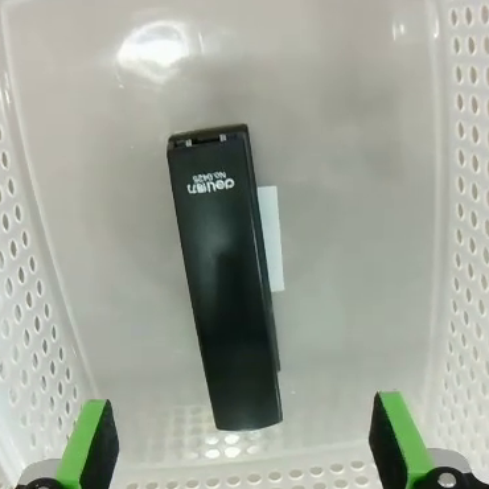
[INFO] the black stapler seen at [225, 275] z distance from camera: 17.1 centimeters
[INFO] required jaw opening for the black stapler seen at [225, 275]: 2.9 centimeters
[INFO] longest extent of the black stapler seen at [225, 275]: 11.7 centimeters
